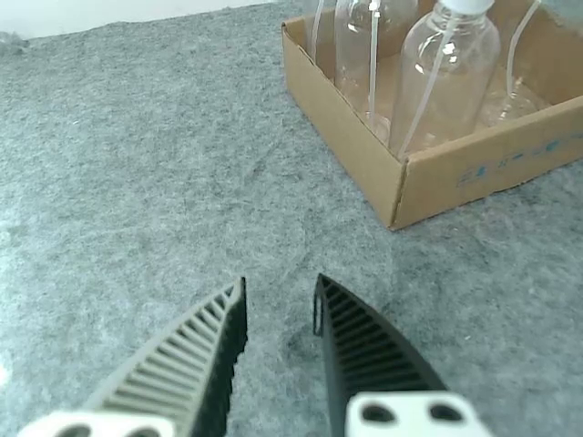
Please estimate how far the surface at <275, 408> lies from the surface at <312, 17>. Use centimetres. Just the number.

23.3

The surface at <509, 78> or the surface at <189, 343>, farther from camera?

surface at <509, 78>

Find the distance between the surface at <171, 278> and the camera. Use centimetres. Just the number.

22.5

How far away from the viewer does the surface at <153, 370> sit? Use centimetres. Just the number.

8.8

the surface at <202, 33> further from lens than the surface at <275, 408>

Yes

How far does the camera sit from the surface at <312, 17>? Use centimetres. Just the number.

26.8

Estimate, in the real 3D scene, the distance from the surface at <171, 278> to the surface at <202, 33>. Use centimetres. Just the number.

27.3

